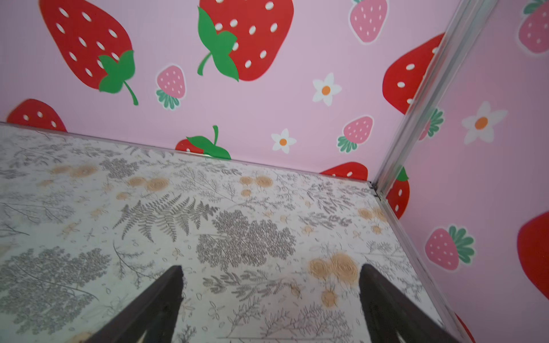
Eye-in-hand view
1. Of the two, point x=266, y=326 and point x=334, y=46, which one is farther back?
Point x=334, y=46.
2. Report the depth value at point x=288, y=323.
Around 22.7 cm.
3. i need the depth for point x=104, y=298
Around 22.2 cm.
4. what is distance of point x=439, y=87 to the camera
Around 37.5 cm.
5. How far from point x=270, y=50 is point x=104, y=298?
Around 44.6 cm.
